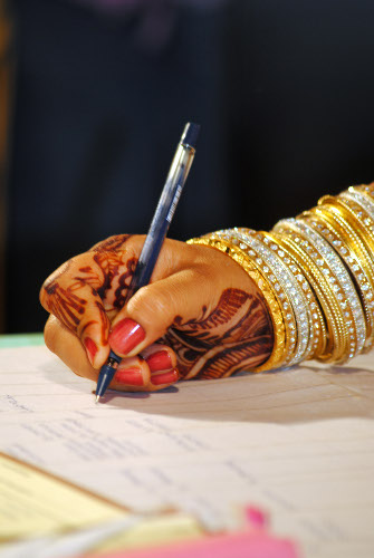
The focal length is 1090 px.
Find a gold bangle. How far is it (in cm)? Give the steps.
Pixel: (320, 294)
Endpoints: (281, 221), (343, 357)
Size in the image = sqrt((343 - 281)^2 + (357 - 221)^2) = 149 px
Real size: about 6.9 cm
Distance from the camera = focal length * real size / size in the image = 1090 * 6.9 / 149 = 50.5 cm
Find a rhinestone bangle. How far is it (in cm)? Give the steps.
Pixel: (339, 288)
Endpoints: (298, 219), (363, 346)
Size in the image = sqrt((363 - 298)^2 + (346 - 219)^2) = 143 px
Real size: about 6.6 cm
Distance from the camera = focal length * real size / size in the image = 1090 * 6.6 / 143 = 50.3 cm
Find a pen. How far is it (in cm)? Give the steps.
Pixel: (156, 234)
Endpoints: (96, 402), (194, 125)
Size in the image = sqrt((194 - 96)^2 + (402 - 125)^2) = 294 px
Real size: about 13.3 cm
Distance from the camera = focal length * real size / size in the image = 1090 * 13.3 / 294 = 49.3 cm
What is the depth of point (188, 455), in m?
0.41
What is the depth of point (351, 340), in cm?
50.8
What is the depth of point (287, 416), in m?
0.45
